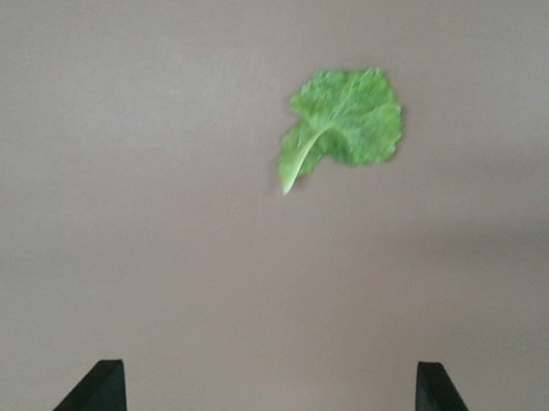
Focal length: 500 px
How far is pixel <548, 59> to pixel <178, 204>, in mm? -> 466
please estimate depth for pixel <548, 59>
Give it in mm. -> 535
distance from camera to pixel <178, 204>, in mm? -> 626
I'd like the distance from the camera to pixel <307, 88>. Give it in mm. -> 578
